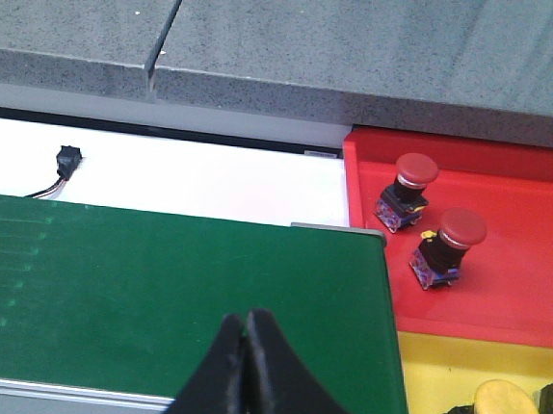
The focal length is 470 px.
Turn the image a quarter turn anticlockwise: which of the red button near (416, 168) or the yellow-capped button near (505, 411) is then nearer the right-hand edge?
The yellow-capped button.
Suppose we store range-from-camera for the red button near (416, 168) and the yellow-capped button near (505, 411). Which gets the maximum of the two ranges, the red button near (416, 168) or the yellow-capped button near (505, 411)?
The red button.
